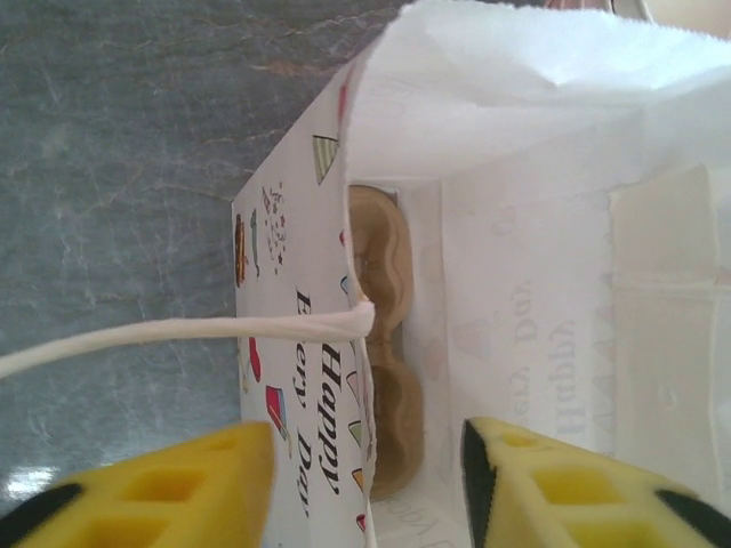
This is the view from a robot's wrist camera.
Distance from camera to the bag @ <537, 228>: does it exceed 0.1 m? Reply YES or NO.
YES
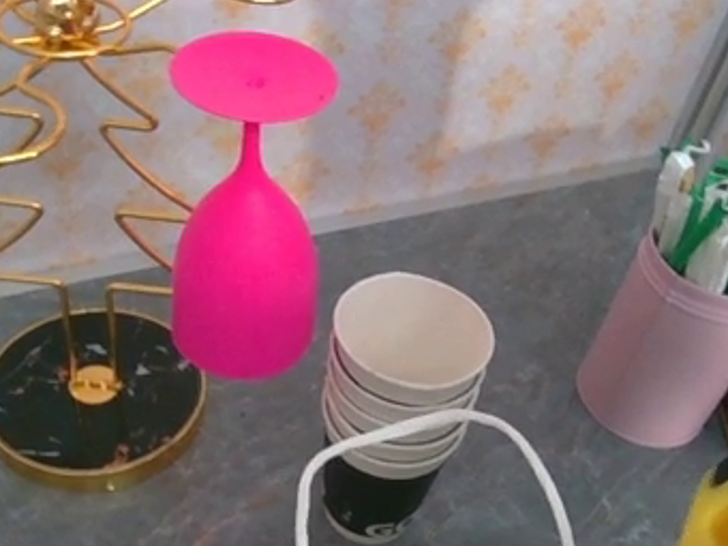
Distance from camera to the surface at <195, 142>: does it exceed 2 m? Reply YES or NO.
NO
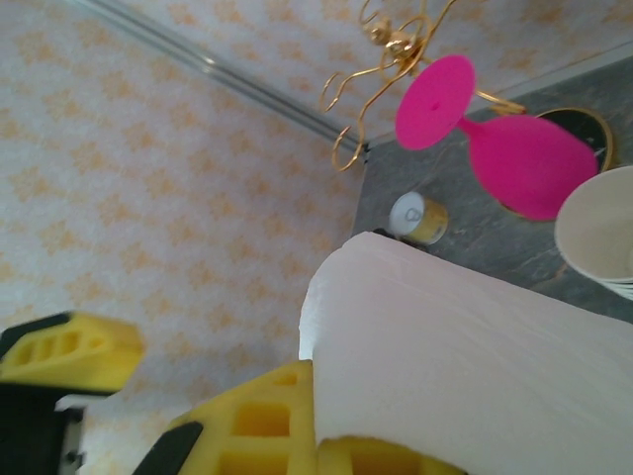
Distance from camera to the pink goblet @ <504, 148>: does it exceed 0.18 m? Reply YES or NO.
YES
